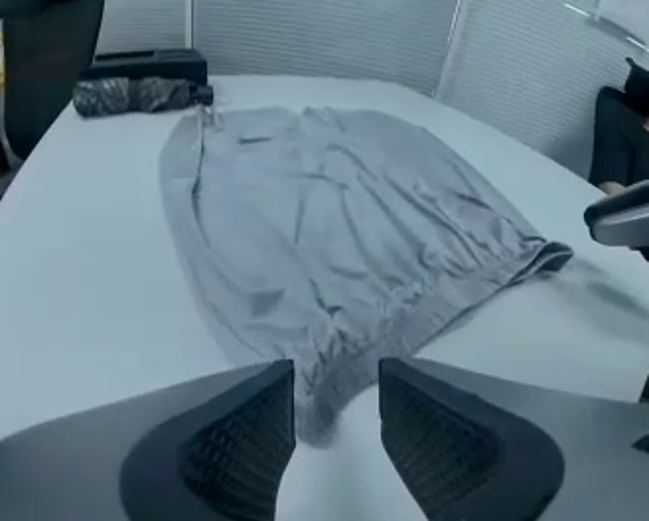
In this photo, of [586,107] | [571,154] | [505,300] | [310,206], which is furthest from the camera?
[571,154]

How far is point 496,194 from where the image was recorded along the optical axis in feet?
1.258

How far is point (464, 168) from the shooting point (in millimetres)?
432

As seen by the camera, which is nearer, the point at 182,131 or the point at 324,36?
the point at 182,131

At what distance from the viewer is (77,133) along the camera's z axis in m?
0.365

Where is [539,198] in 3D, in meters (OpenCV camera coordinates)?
(0.346, -0.091, 0.407)

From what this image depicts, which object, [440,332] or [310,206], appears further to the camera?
[310,206]

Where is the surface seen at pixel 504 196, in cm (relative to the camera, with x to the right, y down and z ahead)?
(26.2, -8.8, 38.5)

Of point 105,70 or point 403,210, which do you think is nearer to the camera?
point 403,210

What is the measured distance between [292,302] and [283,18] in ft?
3.916

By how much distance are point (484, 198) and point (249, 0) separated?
3.846ft

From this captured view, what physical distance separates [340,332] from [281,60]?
1.208 meters

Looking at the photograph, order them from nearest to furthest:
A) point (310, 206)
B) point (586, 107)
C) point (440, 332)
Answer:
point (440, 332)
point (310, 206)
point (586, 107)

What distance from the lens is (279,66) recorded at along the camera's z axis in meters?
1.048

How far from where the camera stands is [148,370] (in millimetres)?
163

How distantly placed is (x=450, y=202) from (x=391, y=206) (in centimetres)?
8.6

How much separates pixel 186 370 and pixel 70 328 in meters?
0.090

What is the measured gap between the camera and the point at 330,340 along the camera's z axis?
0.187m

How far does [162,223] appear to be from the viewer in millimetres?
253

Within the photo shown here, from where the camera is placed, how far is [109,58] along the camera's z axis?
1.662 ft

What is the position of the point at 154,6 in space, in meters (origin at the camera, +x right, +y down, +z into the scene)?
(-0.759, -1.071, 0.914)

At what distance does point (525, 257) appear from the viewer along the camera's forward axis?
0.871 ft

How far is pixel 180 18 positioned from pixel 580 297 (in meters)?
1.543
